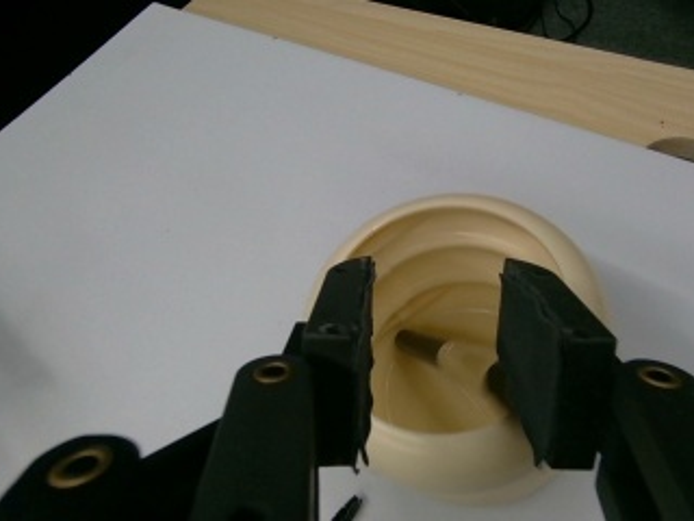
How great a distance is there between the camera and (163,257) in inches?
13.46

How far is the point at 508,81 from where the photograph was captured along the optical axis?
0.350m

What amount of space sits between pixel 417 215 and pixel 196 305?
189 mm

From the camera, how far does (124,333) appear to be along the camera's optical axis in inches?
12.55

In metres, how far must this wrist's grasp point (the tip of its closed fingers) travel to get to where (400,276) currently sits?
0.088

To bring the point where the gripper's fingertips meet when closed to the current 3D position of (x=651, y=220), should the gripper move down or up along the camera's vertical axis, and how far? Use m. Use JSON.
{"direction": "up", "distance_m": 0.028}

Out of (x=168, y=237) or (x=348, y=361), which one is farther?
(x=168, y=237)

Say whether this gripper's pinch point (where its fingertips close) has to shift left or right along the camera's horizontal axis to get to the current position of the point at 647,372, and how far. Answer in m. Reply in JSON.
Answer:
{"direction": "right", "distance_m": 0.026}

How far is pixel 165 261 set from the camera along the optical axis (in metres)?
0.339

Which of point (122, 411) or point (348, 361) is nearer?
point (348, 361)

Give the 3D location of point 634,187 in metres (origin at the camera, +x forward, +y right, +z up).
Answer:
(0.251, 0.162, 0.041)

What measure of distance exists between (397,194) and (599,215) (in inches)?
4.73

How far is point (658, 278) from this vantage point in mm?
222

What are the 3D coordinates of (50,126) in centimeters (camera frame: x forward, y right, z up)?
(47.6, -28.2, 12.8)

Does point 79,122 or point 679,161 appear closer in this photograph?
point 679,161

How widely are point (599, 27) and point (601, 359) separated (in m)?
1.515

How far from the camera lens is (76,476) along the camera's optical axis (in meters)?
0.059

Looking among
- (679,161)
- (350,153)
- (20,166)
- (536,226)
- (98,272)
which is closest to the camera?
(536,226)

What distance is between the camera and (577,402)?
0.233 feet

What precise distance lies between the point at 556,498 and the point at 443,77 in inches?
12.19

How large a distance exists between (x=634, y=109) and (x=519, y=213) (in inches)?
8.54

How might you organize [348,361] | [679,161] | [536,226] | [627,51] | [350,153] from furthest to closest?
[627,51], [350,153], [679,161], [536,226], [348,361]

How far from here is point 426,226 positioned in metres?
0.178

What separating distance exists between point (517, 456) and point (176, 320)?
9.44 inches

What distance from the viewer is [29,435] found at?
0.303 metres

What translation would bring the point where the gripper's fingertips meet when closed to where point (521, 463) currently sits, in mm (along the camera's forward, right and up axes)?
(17, 30, -51)

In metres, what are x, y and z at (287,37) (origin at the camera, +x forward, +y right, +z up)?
(0.470, -0.057, 0.219)
